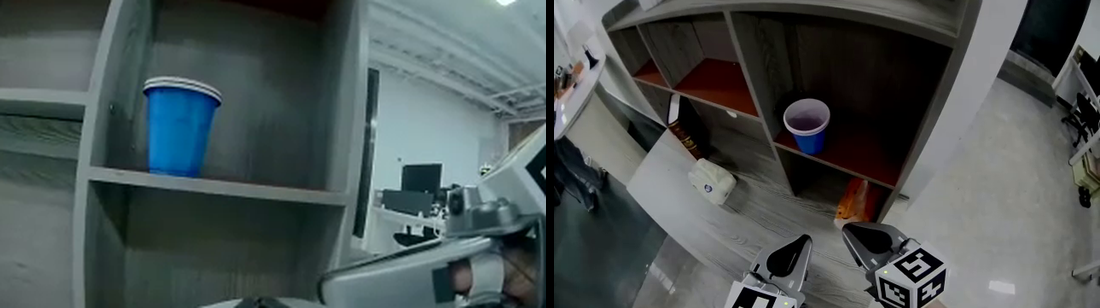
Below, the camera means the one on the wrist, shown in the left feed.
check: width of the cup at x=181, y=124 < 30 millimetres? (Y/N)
N

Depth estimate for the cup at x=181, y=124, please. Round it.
22 centimetres

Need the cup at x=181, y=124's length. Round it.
8 centimetres

